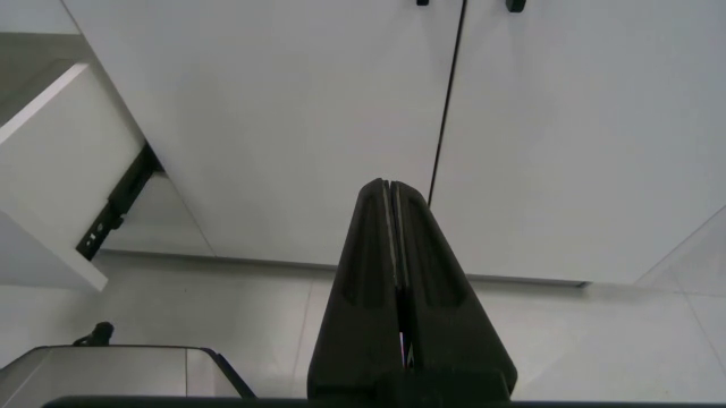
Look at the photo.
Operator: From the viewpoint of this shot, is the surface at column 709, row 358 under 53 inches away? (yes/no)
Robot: yes
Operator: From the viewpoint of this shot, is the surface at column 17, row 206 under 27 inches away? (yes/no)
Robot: yes
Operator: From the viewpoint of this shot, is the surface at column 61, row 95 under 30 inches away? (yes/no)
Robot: yes
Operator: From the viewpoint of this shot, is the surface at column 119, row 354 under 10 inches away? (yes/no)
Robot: no
